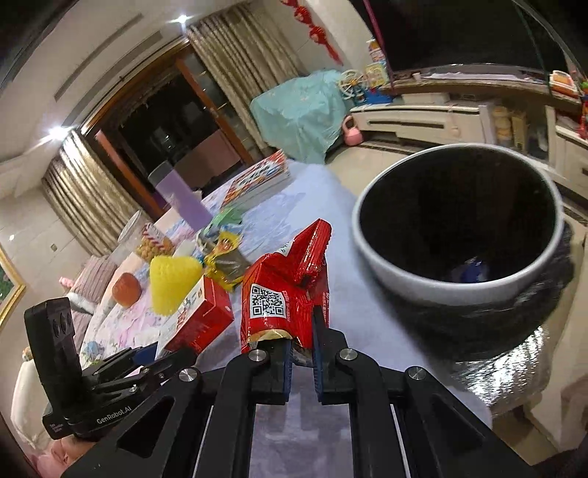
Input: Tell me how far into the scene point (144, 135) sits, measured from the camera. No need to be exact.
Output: Approximately 2511 millimetres
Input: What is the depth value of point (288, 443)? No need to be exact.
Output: Approximately 110 millimetres
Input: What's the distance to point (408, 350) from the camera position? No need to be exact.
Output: Approximately 124 millimetres
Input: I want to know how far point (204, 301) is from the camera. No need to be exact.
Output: Approximately 146 millimetres
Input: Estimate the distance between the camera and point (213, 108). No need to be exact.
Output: Approximately 2157 millimetres
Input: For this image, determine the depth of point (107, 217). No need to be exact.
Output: Approximately 2023 millimetres
